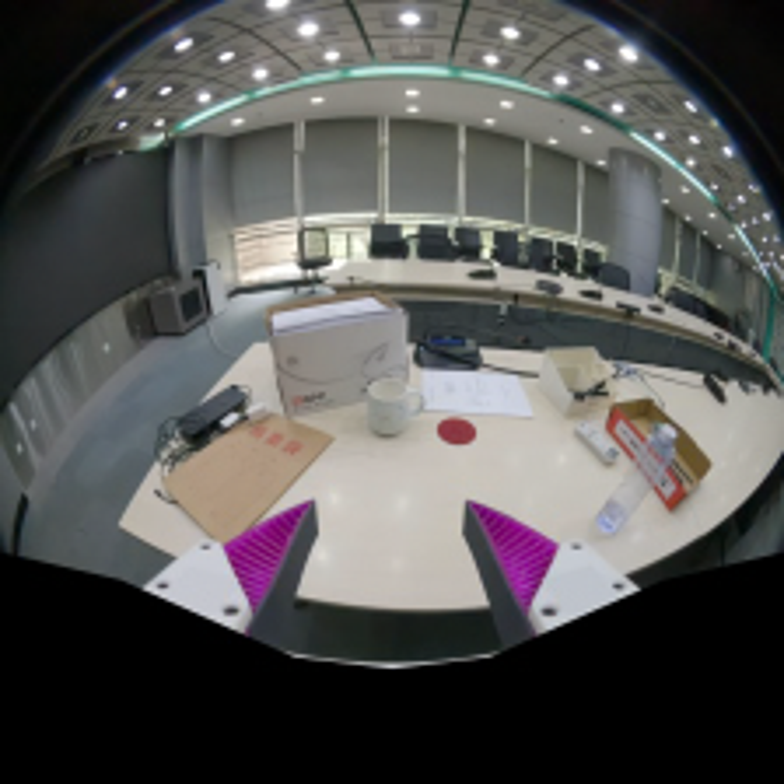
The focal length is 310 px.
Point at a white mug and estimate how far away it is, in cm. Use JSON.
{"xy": [390, 411], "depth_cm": 62.2}
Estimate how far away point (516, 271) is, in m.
2.467
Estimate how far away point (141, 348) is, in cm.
291.1
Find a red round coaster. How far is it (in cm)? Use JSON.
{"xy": [453, 432], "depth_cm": 67.9}
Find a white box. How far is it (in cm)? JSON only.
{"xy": [323, 365], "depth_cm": 67.1}
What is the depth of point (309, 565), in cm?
40.4
